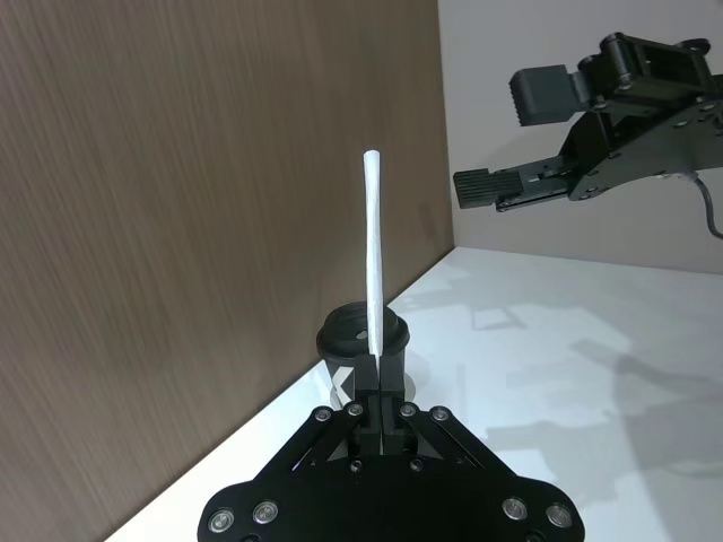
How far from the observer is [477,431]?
430 millimetres

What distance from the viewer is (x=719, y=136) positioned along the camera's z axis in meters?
0.184

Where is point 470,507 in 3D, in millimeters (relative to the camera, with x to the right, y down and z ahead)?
(27, 58, 109)

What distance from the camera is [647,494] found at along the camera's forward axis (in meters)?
0.348

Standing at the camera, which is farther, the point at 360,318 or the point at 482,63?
the point at 482,63

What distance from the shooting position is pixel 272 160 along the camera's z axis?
1.541 ft

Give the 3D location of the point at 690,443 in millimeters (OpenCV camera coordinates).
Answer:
(290, 149, 386)

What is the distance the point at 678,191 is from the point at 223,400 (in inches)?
26.45

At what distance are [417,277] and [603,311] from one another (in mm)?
290

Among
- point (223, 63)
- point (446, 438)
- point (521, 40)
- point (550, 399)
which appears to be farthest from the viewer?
point (521, 40)

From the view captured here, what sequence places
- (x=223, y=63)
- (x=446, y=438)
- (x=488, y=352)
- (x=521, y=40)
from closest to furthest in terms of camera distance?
(x=446, y=438) → (x=223, y=63) → (x=488, y=352) → (x=521, y=40)

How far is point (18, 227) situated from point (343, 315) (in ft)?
0.884

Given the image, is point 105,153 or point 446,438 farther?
point 105,153

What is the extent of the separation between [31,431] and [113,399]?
0.193ft

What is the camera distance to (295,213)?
0.509 meters

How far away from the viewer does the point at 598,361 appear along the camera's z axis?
502 millimetres

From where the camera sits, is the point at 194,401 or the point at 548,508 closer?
the point at 548,508

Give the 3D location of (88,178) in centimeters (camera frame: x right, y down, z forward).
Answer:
(-20.3, -7.0, 32.9)

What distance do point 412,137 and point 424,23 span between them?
0.170m

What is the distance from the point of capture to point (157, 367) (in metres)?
0.395

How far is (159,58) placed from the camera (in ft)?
1.176

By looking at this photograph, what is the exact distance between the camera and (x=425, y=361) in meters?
0.544

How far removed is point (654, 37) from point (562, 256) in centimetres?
34.1
